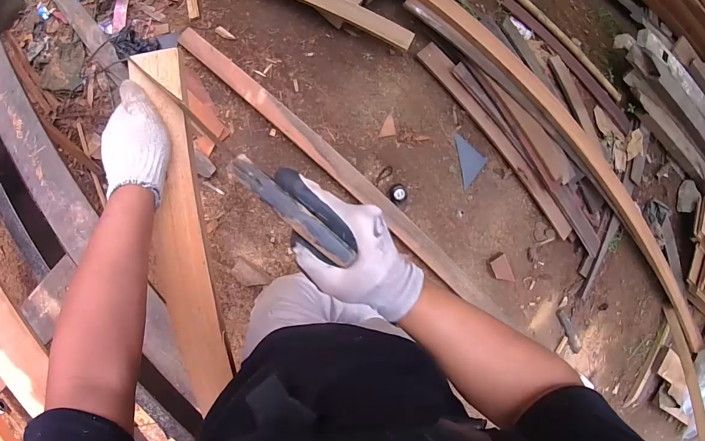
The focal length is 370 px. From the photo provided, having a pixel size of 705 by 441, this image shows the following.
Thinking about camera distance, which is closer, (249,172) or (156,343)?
(249,172)

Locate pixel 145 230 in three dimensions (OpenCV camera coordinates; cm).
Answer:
(-20.9, 1.3, 33.7)

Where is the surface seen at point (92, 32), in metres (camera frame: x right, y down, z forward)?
(-1.047, -0.775, 1.099)

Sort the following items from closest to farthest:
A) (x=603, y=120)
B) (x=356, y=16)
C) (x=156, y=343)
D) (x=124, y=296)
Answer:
(x=124, y=296), (x=156, y=343), (x=356, y=16), (x=603, y=120)

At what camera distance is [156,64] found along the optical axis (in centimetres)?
36.9

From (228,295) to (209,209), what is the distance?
12.89 inches

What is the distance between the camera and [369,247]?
12.45 inches

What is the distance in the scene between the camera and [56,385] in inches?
7.93

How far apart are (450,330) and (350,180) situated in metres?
0.937

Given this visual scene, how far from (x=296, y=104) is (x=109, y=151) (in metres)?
0.971

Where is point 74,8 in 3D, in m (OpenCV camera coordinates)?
(-1.183, -0.928, 1.077)

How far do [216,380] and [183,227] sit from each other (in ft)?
0.748

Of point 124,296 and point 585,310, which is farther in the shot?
point 585,310

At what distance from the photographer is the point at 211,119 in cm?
121.4

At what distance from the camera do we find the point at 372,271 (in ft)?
1.045

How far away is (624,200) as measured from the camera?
4.310ft

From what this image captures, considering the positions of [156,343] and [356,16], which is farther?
[356,16]

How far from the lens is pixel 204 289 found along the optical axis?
442mm

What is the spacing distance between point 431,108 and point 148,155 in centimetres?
114.8

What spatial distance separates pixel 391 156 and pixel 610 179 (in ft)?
3.238

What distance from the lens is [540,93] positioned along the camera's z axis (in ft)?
4.080

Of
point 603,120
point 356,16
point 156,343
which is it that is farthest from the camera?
point 603,120

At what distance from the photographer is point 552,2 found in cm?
140.1
